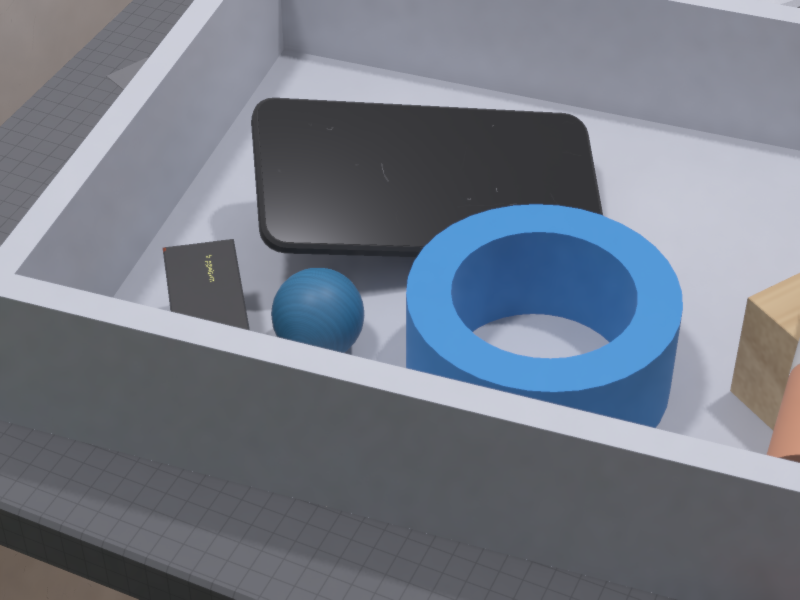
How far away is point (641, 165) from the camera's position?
32.24 inches

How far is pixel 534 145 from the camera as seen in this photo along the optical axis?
2.559ft

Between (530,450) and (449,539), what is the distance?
69mm

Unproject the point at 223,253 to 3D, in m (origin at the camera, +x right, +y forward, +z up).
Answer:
(-0.076, 0.719, 0.020)

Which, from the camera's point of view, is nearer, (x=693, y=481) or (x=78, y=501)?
(x=693, y=481)

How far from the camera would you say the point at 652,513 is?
0.603 meters

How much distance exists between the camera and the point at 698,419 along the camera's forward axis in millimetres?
694

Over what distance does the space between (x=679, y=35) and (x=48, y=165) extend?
0.315 metres

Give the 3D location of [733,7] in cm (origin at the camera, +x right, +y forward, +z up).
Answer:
(15.8, 79.1, 13.9)

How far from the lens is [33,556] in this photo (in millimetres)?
681

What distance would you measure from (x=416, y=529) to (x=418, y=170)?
18.1cm

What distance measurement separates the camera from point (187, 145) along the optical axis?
79.4 cm

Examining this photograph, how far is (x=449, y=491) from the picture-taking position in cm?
63.3

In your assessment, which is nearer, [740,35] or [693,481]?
[693,481]

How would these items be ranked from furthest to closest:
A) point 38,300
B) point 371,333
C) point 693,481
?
point 371,333, point 38,300, point 693,481

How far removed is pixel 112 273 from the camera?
2.441 ft

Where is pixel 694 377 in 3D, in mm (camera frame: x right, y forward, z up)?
(126, 712, -33)

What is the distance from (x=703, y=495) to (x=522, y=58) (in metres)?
0.324

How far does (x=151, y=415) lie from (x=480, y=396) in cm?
14.1

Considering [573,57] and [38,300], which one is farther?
[573,57]

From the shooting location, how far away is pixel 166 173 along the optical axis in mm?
778

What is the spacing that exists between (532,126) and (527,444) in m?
0.228

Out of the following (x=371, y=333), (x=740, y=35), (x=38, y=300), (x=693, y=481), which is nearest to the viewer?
(x=693, y=481)
